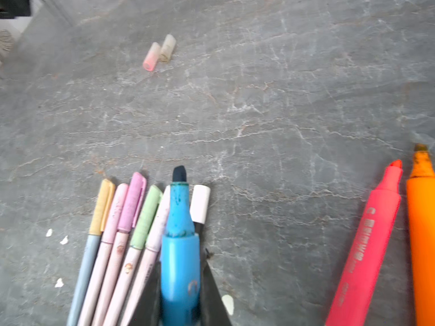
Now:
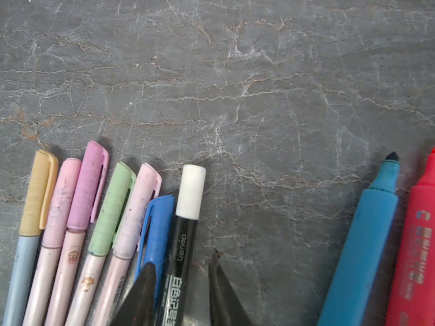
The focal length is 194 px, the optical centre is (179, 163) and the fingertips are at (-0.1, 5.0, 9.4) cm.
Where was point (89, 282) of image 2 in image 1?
[129, 267]
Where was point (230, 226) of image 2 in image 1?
[229, 231]
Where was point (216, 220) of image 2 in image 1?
[219, 226]
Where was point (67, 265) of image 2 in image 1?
[116, 255]
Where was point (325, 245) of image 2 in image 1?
[304, 246]
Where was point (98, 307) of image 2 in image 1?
[135, 286]
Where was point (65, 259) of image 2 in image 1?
[115, 251]
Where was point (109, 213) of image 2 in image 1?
[145, 219]
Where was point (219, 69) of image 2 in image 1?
[221, 120]
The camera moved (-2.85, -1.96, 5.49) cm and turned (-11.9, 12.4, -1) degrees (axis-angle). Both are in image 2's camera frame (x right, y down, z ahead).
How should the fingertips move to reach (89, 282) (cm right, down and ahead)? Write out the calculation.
In image 1: (129, 267)
Lens distortion: small
Without the rotation = (129, 267) rotated by (11.9, -12.4, 1) degrees = (86, 224)
Parallax in y = 224 − 282 = -58 px
Pixels from centre = 224 − 163 = 61 px
Depth = (focal length × move down − pixels from centre × move ahead) / parallax = (194 × (-1.96) − 61 × 5.49) / (-58) = (-380.24 − 334.89) / (-58) = -715.13 / (-58) = 12.3 cm
Right of the camera ≈ -5.8 cm
Down from the camera ≈ 7.1 cm
From the fingertips = (right, down, depth) − fingertips = (-5.8, 7.1, 12.3) − (-0.1, 5.0, 9.4) = (-5.7, 2.1, 2.9) cm
Would closing now pinch that exact spot? no
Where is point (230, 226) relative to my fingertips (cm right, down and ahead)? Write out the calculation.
In image 1: (229, 231)
Lens distortion: small
Without the rotation = (229, 231) rotated by (11.9, -12.4, 1) degrees = (184, 187)
Parallax in x = 184 − 230 = -46 px
Pixels from centre = 184 − 179 = 5 px
Depth = (focal length × move right − pixels from centre × move ahead) / parallax = (194 × (-2.85) − 5 × 5.49) / (-46) = (-552.9 − 27.45) / (-46) = -580.35 / (-46) = 12.6 cm
Right of the camera ≈ 3.3 cm
Down from the camera ≈ 3.9 cm
From the fingertips = (right, down, depth) − fingertips = (3.3, 3.9, 12.6) − (-0.1, 5.0, 9.4) = (3.4, -1.1, 3.2) cm
Would closing now pinch that exact spot? no
